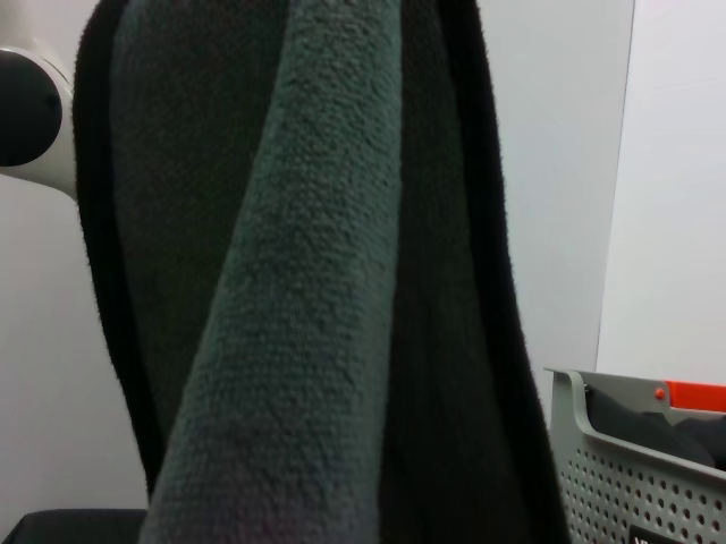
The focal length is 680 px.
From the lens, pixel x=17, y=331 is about 27.1 inches away.
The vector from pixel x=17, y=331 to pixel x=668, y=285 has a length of 26.9 inches.
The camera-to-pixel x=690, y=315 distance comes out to 28.5 inches.
